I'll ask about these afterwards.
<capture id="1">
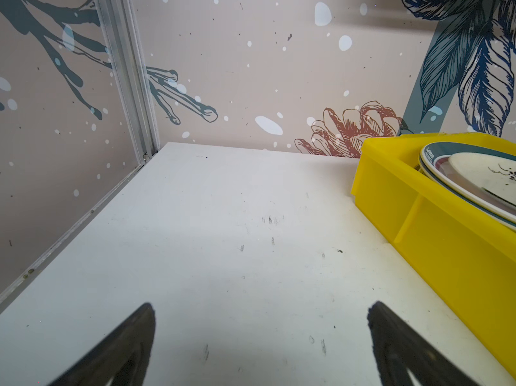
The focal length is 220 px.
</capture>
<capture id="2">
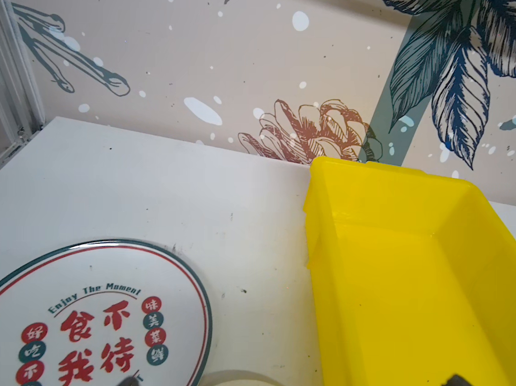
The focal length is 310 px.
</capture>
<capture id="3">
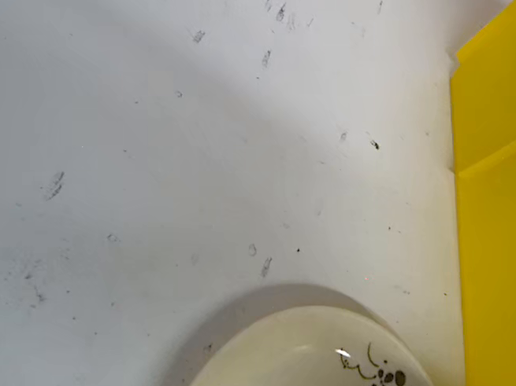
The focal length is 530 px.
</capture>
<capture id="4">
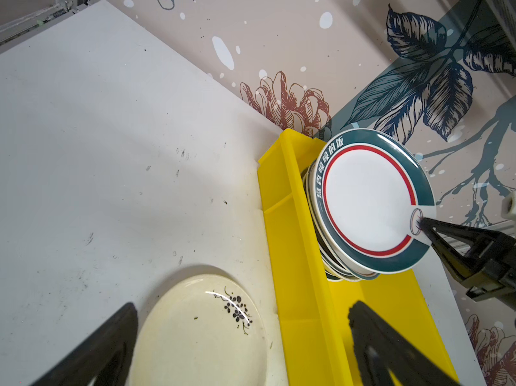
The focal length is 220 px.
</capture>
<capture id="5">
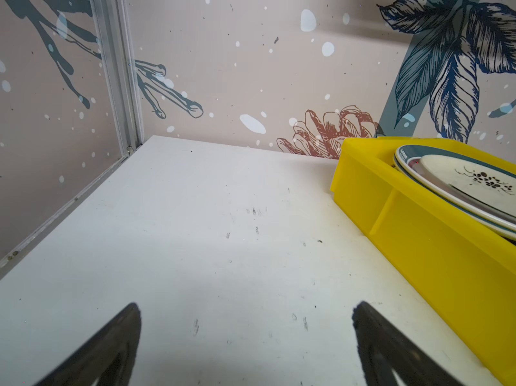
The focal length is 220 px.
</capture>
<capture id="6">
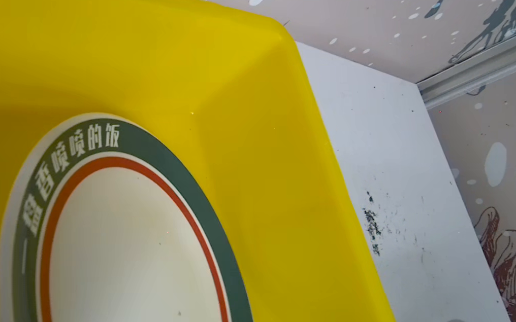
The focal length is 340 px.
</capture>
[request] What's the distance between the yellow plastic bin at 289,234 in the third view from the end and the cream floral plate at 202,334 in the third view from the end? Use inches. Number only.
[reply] 6.2
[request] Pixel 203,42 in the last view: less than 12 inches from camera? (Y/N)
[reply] Y
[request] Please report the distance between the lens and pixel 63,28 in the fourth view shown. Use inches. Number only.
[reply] 11.7
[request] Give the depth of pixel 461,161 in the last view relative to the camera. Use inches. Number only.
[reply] 27.5
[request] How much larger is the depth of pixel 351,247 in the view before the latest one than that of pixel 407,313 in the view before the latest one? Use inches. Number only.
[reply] 2.4
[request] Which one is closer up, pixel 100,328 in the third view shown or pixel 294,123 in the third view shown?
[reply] pixel 100,328 in the third view shown
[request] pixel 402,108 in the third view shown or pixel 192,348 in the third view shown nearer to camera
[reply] pixel 192,348 in the third view shown
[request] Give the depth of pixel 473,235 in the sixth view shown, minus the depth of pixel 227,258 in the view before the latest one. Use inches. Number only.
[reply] 14.2
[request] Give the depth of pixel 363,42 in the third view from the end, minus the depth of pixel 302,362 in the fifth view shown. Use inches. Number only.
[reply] 9.2
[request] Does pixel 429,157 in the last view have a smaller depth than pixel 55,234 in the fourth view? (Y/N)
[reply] N
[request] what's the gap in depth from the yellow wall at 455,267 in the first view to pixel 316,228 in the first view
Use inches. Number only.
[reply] 3.8
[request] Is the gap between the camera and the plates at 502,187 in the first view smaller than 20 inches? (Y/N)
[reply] Y
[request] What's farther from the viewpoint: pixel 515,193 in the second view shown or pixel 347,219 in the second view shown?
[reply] pixel 515,193 in the second view shown
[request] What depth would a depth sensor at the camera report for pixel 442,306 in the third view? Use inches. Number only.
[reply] 12.2
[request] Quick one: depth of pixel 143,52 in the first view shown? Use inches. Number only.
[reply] 16.3
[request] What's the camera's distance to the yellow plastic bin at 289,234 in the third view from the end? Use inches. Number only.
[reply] 12.2
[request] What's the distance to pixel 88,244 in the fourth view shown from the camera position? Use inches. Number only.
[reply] 8.4
